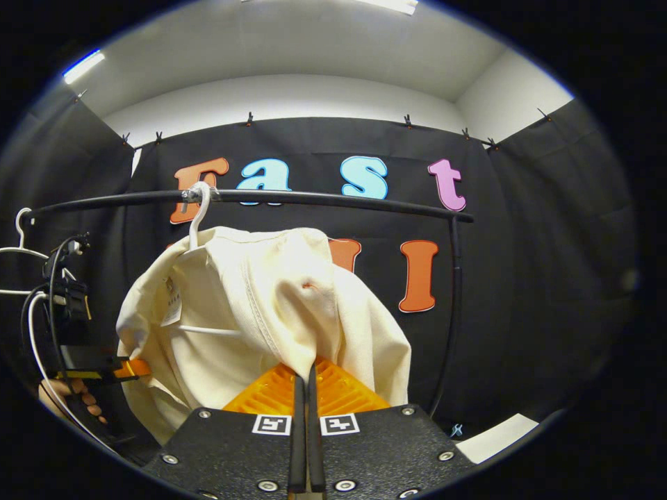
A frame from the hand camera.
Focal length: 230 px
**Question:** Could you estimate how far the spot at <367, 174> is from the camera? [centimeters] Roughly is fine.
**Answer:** 87 centimetres.

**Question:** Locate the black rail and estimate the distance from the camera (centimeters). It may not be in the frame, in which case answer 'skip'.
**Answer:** <328, 198>, 29 centimetres

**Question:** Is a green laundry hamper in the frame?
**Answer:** No.

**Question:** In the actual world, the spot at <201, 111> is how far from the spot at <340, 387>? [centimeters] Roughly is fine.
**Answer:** 153 centimetres.

